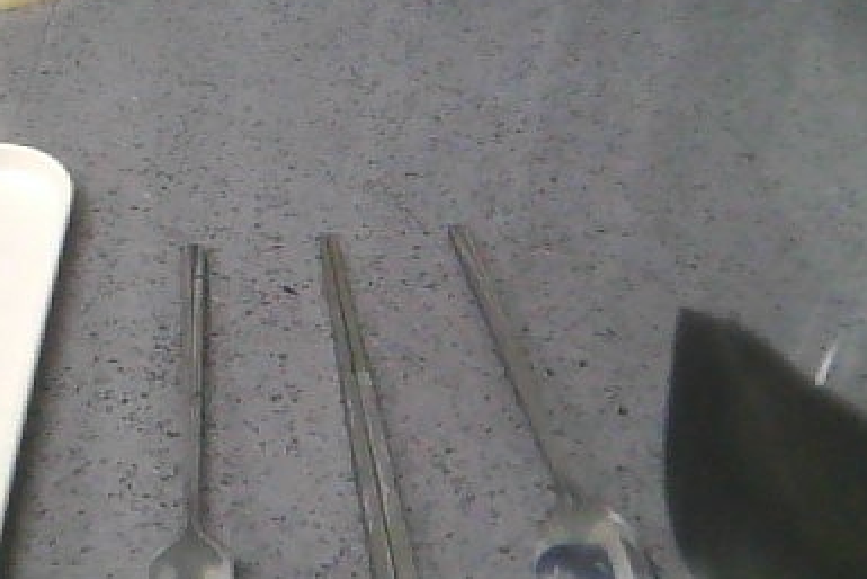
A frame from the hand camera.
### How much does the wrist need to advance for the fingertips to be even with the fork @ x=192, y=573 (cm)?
15

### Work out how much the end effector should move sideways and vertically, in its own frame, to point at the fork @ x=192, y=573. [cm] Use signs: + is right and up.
[-4, -15]

